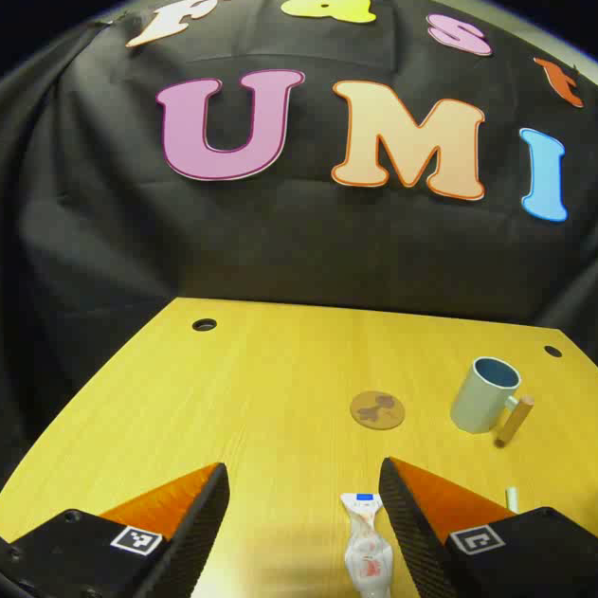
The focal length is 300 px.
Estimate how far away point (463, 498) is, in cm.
9.3
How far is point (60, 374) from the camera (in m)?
0.657
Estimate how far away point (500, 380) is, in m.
0.360
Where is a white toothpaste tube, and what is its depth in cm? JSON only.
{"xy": [368, 552], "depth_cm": 21.7}
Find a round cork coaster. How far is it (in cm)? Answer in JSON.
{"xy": [376, 407], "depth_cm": 41.4}
